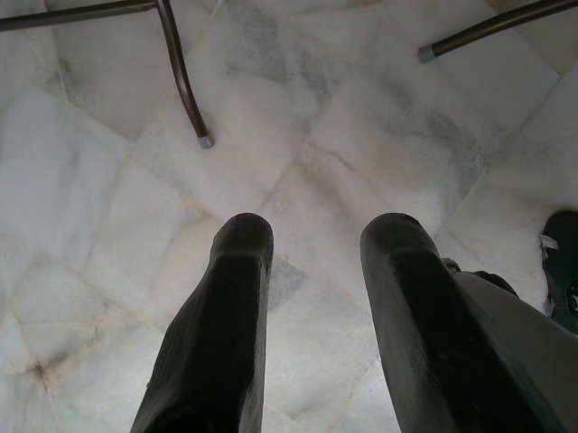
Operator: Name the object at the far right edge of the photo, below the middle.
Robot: A dark shoe
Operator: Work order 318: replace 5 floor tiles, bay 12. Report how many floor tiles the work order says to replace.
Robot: The work order says to replace 5 floor tiles.
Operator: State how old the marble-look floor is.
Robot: I can't tell the floor's age from a photo.
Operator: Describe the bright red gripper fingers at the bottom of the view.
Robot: The gripper fingers are black, not red.
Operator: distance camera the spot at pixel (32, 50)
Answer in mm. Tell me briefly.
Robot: Looks like 704 mm.
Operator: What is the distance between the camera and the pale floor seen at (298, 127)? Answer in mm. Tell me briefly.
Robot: About 636 mm from the camera.
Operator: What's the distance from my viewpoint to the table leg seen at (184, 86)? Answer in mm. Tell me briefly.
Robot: Somewhere near 574 mm.
